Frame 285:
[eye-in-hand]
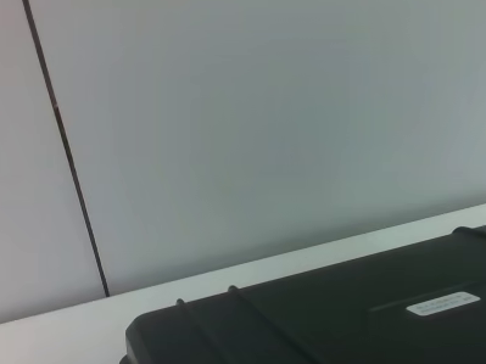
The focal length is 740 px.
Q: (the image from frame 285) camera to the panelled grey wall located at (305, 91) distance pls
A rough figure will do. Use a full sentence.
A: Looking through the camera, the panelled grey wall located at (305, 91) is about 23 in away.
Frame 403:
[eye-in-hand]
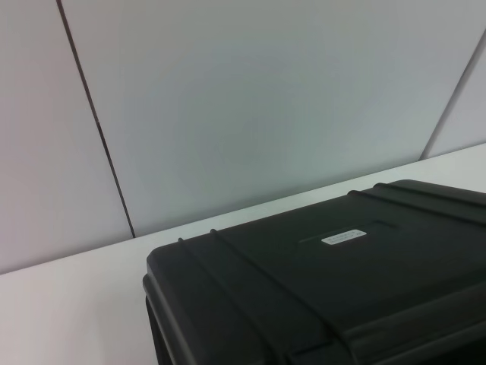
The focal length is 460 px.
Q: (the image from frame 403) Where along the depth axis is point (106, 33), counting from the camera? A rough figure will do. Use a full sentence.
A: The estimated depth of point (106, 33) from the camera is 17 in.
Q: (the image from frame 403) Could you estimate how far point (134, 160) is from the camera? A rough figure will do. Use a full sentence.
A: Along the camera's viewing axis, point (134, 160) is 23 in out.
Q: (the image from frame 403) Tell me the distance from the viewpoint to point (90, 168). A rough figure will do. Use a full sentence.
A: Along the camera's viewing axis, point (90, 168) is 22 in out.
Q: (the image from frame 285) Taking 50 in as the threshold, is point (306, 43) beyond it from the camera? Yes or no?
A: No.
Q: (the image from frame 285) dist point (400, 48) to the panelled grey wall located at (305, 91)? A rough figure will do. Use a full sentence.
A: The estimated distance from the panelled grey wall located at (305, 91) to point (400, 48) is 3 in.
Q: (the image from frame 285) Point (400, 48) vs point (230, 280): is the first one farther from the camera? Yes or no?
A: No.
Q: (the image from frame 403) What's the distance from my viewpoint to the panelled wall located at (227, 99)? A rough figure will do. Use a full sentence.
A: The estimated depth of the panelled wall located at (227, 99) from the camera is 22 in.
